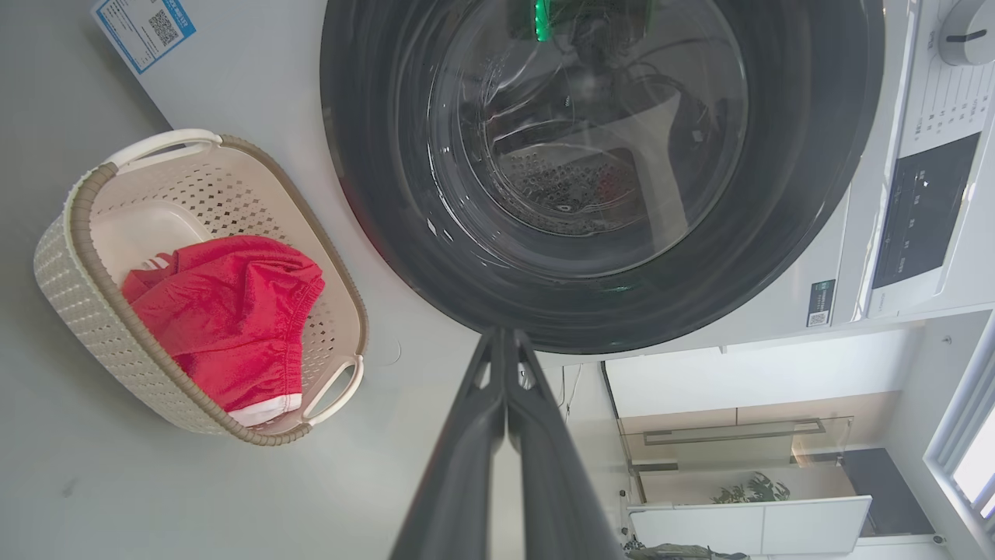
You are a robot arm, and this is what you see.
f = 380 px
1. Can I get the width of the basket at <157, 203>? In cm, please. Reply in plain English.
The width of the basket at <157, 203> is 22.2 cm.
